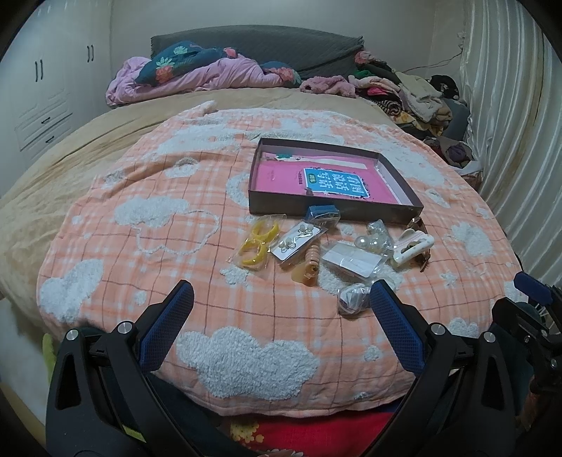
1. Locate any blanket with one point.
<246, 352>
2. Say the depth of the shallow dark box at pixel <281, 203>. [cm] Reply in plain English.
The shallow dark box at pixel <281, 203> sits about 31.3 centimetres away.
